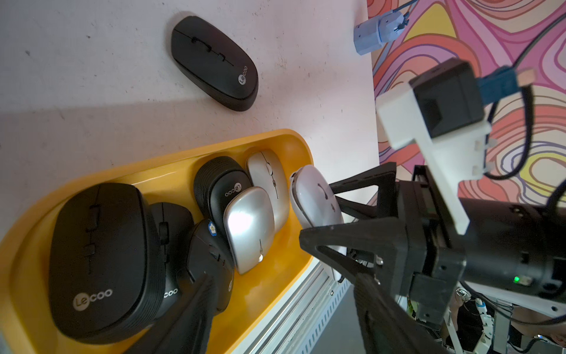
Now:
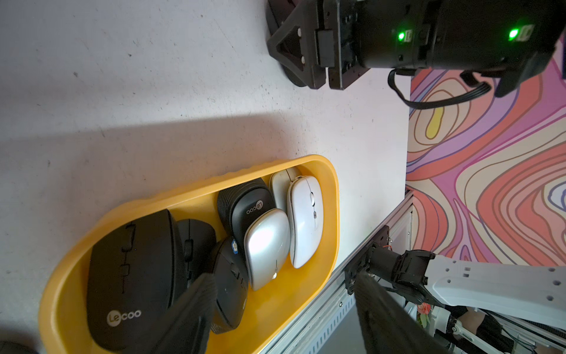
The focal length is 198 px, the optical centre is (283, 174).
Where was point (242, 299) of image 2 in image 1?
[227, 282]
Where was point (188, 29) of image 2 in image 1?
[149, 15]
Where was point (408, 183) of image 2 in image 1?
hidden
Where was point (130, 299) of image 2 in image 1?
[100, 279]
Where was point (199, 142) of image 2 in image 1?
[169, 126]
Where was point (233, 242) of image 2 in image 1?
[211, 224]
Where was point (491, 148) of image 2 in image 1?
hidden
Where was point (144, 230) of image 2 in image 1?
[113, 209]
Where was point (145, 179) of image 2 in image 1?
[112, 164]
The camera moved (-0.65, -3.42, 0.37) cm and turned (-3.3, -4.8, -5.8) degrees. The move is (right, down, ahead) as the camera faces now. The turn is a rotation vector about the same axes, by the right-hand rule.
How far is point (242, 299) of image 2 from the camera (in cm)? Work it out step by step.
Same point in image 1: (227, 282)
Lens distortion: small, but non-square pixels can throw off triangulation
Depth by eye ≈ 19.1 cm
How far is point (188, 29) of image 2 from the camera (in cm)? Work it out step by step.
Same point in image 1: (149, 15)
Lens distortion: small, but non-square pixels can throw off triangulation
Depth by eye ≈ 17.0 cm
